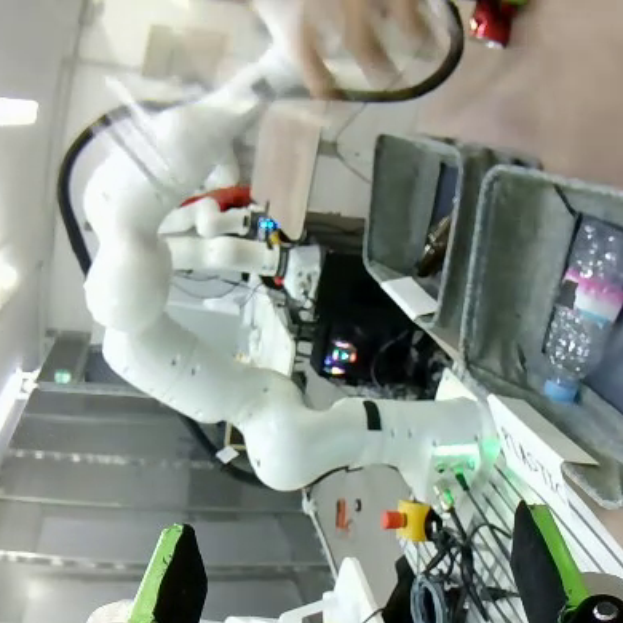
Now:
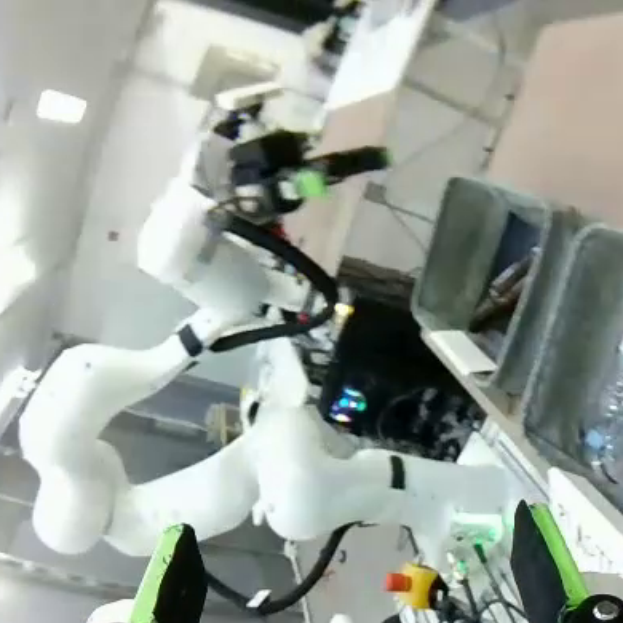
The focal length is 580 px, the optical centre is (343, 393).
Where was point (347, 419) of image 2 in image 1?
[341, 371]
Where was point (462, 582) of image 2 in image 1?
[449, 511]
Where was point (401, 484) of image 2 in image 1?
[378, 426]
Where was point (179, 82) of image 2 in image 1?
[129, 67]
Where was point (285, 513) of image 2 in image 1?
[270, 467]
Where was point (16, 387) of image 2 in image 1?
[18, 389]
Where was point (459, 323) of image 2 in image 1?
[409, 269]
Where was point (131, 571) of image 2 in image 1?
hidden
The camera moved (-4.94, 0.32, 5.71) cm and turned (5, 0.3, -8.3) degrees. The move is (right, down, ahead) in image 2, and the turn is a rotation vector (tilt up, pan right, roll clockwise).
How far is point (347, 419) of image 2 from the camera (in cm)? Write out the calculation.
In image 1: (341, 371)
Lens distortion: small
With the camera's turn undone = (341, 371) rotated by (-5, -0.3, 8.3) degrees = (338, 421)
Disparity in x = 338 − 347 = -9 px, too small to triangulate
Estimated depth ≈ 223.7 cm
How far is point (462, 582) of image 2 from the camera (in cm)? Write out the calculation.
In image 1: (449, 511)
Lens distortion: too large to triangulate
Estimated depth ≈ 84.8 cm
